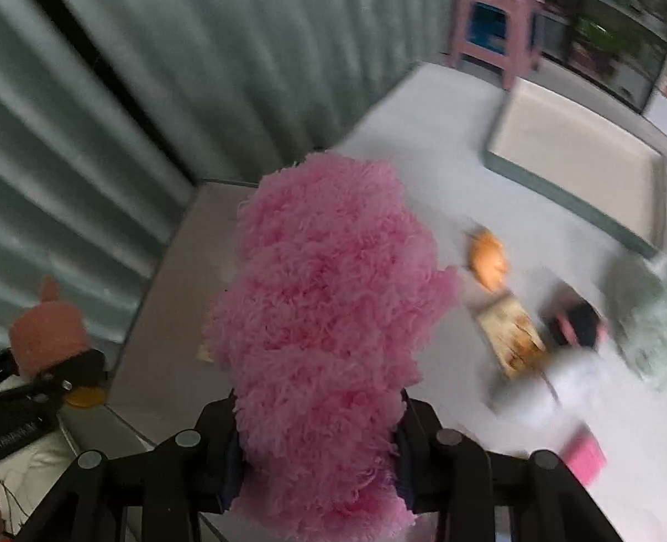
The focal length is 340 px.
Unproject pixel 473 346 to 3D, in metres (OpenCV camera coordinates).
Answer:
(0.146, 0.077, 0.328)

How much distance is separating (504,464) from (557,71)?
178.9 cm

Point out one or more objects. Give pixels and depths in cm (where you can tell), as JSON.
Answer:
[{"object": "pink band", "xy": [577, 324]}, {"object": "small orange plush toy", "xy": [488, 260], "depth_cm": 32.2}, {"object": "pink square sponge", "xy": [585, 456], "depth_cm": 23.6}, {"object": "pale mint fluffy pompom", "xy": [657, 332]}]

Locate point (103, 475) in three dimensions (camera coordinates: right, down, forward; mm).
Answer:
(-54, 48, 56)

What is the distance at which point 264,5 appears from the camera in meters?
0.596

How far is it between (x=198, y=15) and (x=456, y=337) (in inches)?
28.72

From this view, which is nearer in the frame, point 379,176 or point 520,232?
point 379,176

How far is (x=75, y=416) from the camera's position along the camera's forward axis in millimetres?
609

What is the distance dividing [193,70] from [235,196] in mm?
454

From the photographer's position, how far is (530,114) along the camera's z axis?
1.390ft

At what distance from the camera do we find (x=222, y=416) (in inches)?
3.44

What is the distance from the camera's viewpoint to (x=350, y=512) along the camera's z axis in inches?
3.20

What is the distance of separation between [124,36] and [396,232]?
662 mm

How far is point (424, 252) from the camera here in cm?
9.9

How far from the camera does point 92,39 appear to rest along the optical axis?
38.6 cm

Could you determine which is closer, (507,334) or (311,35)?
(507,334)

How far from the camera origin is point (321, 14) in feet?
2.359

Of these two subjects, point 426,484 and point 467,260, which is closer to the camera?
point 426,484
